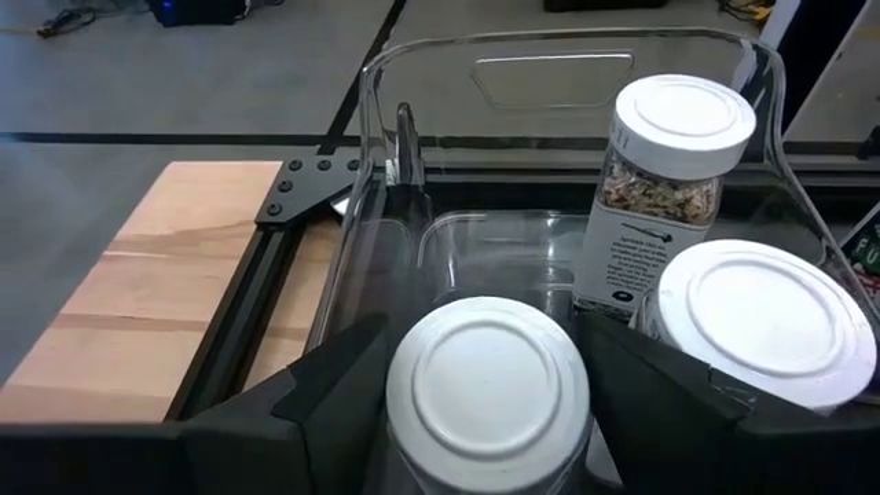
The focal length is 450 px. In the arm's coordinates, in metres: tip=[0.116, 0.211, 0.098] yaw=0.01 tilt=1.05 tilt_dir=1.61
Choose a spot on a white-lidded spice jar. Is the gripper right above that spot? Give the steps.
White-lidded spice jar: pixel (490, 392)
Where the gripper would land: (485, 329)
Error right in the image ≈ -0.001 m
Error up in the image ≈ -0.022 m
Image right, in the arm's axes = (cos(yaw), sin(yaw)) = (cos(0.01), sin(0.01)) = (1.000, 0.010)
Image up, in the arm's axes = (-sin(yaw), cos(yaw)) = (-0.010, 1.000)
Move = error right × image right + error up × image up = -0.001 × (1.000, 0.010) + (-0.022) × (-0.010, 1.000) = (-0.001, -0.022) m
Goal = tip + move = (0.116, 0.211) + (-0.001, -0.022) = (0.115, 0.189) m
Distance to move = √((-0.001)² + (-0.022)²) = 0.022 m
Lined up (within 0.02 m)? 0.022 ≥ 0.02, so no
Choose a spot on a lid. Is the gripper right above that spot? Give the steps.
Lid: pixel (411, 411)
Where the gripper would land: (485, 329)
Error right in the image ≈ -0.015 m
Error up in the image ≈ -0.026 m
Image right, in the arm's axes = (cos(yaw), sin(yaw)) = (cos(0.01), sin(0.01)) = (1.000, 0.010)
Image up, in the arm's axes = (-sin(yaw), cos(yaw)) = (-0.010, 1.000)
Move = error right × image right + error up × image up = -0.015 × (1.000, 0.010) + (-0.026) × (-0.010, 1.000) = (-0.015, -0.026) m
Goal = tip + move = (0.116, 0.211) + (-0.015, -0.026) = (0.101, 0.185) m
Distance to move = √((-0.015)² + (-0.026)²) = 0.030 m
Lined up (within 0.02 m)? 0.030 ≥ 0.02, so no
